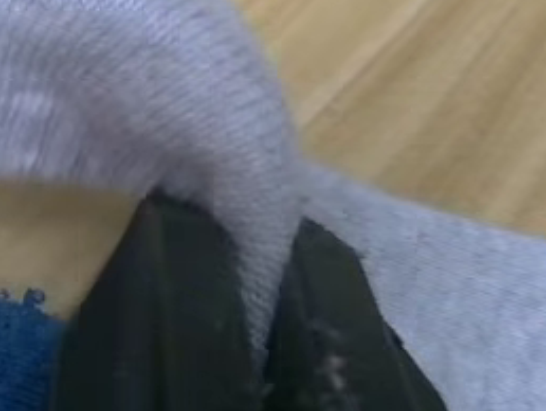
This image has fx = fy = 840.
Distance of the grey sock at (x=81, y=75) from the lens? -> 0.084 m.
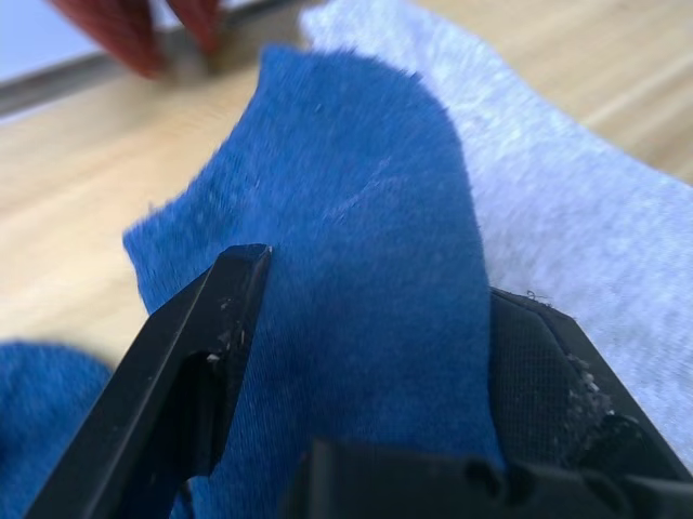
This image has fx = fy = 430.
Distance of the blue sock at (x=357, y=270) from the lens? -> 0.096 m.
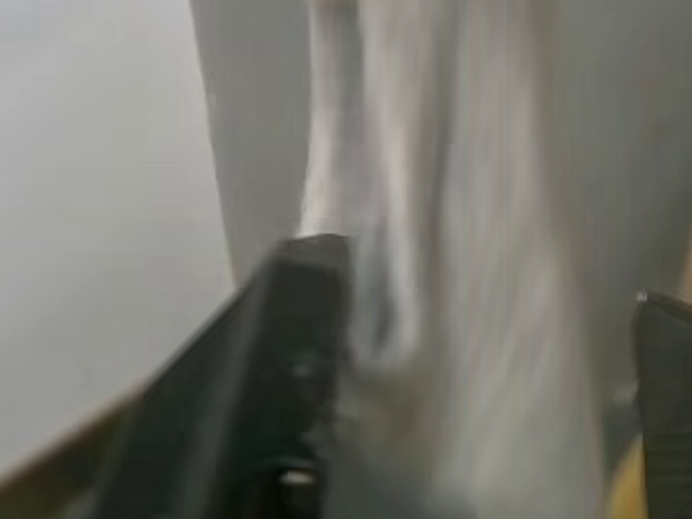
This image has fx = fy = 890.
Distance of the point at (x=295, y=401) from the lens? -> 0.071 m.
